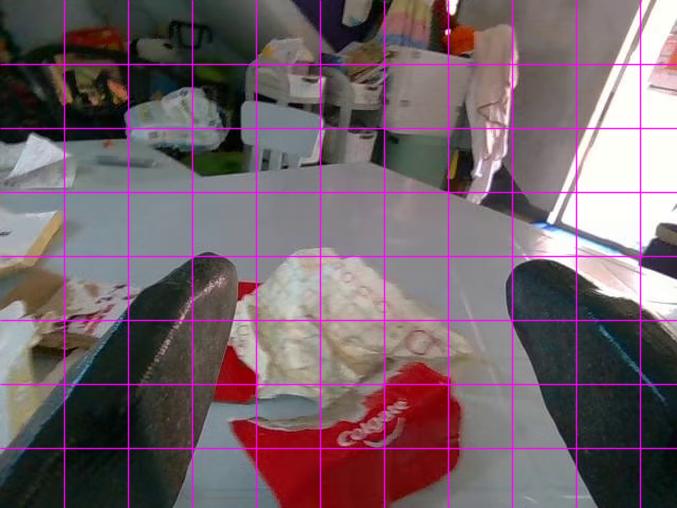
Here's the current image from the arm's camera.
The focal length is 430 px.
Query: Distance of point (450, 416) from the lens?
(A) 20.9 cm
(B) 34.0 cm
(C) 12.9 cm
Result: (A)
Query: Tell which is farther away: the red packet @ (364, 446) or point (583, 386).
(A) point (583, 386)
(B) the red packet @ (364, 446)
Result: (B)
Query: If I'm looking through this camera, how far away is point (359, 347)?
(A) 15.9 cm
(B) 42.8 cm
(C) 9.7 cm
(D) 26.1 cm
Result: (D)
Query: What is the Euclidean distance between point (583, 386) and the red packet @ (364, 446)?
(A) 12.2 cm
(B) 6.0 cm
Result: (A)
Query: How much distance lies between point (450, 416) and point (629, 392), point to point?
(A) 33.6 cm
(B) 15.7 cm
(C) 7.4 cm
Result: (B)
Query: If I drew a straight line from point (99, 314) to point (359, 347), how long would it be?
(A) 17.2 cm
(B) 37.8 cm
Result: (A)
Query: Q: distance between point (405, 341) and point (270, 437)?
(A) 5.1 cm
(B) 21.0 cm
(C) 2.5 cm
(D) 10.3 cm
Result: (D)
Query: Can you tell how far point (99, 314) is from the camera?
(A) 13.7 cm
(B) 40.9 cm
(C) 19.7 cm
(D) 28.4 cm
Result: (D)
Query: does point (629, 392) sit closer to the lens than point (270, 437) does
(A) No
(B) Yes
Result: (B)
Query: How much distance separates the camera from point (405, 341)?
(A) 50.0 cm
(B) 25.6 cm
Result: (B)
